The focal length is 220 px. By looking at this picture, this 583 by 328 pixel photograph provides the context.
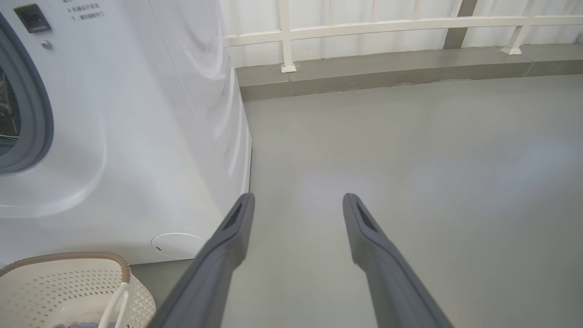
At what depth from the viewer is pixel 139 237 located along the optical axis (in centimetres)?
38.2

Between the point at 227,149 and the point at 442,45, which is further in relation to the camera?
the point at 442,45

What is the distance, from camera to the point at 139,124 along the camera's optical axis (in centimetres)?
23.4

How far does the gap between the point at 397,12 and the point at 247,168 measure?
2.926 feet

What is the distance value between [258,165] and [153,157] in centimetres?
40.6

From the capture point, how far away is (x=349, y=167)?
0.634 metres

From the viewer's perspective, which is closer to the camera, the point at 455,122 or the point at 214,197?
the point at 214,197

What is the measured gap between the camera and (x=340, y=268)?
43.4cm

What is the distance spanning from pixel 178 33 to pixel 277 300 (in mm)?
438

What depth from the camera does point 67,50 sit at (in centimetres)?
19.2

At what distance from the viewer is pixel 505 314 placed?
35.0cm

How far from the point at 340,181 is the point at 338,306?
29.7cm

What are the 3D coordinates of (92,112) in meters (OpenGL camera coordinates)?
(-0.213, 0.054, -0.235)

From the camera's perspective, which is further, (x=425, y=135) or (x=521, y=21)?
(x=521, y=21)

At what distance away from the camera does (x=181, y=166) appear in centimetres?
27.8

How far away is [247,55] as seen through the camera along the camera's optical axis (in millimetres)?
975

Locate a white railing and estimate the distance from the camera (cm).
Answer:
[364,24], 86.8 cm

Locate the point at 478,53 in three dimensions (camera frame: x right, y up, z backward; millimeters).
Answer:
(871, 507, -1003)
